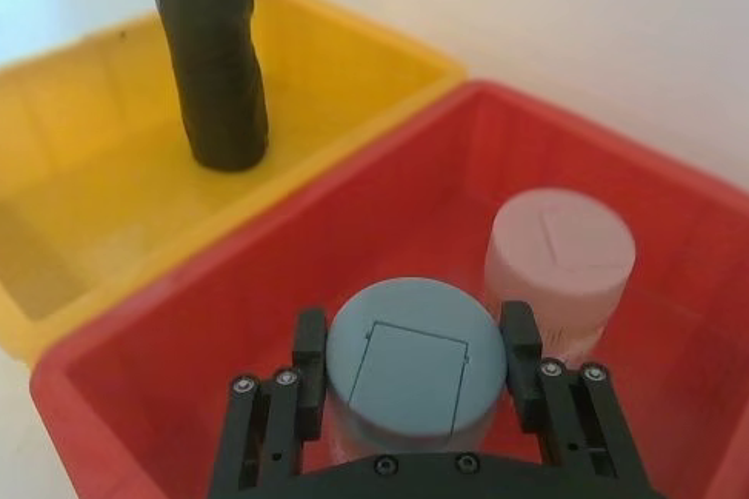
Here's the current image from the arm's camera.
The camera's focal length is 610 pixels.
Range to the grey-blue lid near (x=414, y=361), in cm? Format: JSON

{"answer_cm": 14.7}

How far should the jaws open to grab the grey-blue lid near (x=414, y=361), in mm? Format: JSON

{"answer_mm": 43}

